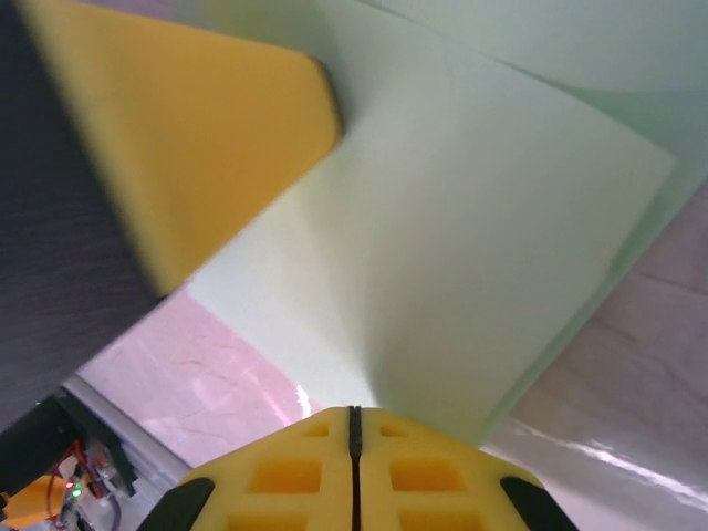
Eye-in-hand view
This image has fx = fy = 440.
camera to pixel (299, 326) distance pls
Report lengths in mm. A rough figure will do. Digits only. Answer: 114
I'd like to know how much farther pixel (198, 416) is than pixel (461, 276) from where the camera is. Report lengths in mm. A rough figure will do. Digits only. Answer: 116
At what distance from the camera does pixel (176, 460) appear in mm? A rough figure will do. Digits only. Answer: 252
Guess how far pixel (106, 511) is from the lens. Report lengths in mm. A rough figure will do. Digits only. Answer: 399
Please tell me the depth of pixel (283, 391) as seen from the camera. Report lengths in mm. A rough figure will do. Digits only. Answer: 134
Pixel (594, 321) to pixel (198, 416), how far in mm? A rough figure will do. Digits only. Answer: 174
From this vantage point, how far off is pixel (594, 321) in mm? A rough figure will do. Digits only. Answer: 65
